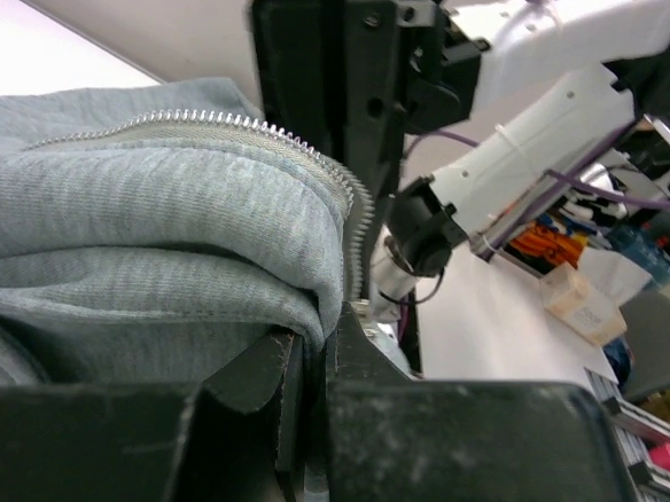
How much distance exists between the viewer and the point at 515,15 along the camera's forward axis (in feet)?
1.053

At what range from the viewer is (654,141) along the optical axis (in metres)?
0.714

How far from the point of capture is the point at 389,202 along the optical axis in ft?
0.795

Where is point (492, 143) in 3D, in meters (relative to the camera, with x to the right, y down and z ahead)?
(0.160, -0.109, 0.453)

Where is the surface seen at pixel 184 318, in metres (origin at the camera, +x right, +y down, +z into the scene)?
(-0.037, 0.017, 0.112)

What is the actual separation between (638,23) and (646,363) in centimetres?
138.8

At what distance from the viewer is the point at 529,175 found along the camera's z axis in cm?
44.8

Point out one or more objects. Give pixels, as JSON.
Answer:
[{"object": "metal zipper teeth", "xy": [356, 227]}]

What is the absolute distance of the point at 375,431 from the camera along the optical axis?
32mm

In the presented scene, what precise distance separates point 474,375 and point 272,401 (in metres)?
0.575

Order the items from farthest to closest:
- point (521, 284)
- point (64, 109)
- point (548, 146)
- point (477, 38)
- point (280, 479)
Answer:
1. point (521, 284)
2. point (64, 109)
3. point (548, 146)
4. point (477, 38)
5. point (280, 479)

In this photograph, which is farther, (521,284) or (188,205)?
(521,284)

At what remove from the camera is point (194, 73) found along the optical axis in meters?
0.706

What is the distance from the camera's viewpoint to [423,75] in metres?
0.295

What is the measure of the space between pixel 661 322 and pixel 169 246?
5.701 ft

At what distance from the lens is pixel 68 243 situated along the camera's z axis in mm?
116

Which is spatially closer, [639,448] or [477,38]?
[477,38]

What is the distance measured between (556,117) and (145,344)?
16.69 inches
